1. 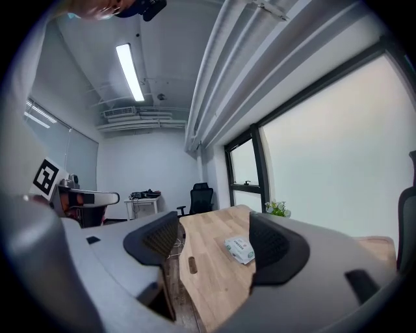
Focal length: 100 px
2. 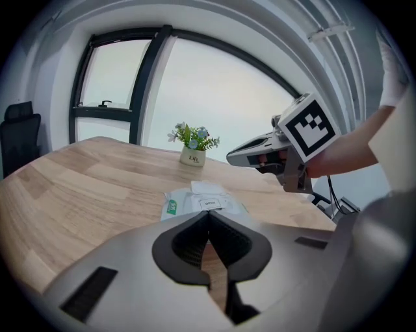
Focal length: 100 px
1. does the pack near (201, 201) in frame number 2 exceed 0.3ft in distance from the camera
Yes.
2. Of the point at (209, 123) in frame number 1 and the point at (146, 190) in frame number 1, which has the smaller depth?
The point at (209, 123) in frame number 1.
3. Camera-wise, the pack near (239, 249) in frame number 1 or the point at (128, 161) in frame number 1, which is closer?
The pack near (239, 249) in frame number 1.
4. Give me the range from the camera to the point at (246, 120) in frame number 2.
3.0ft.
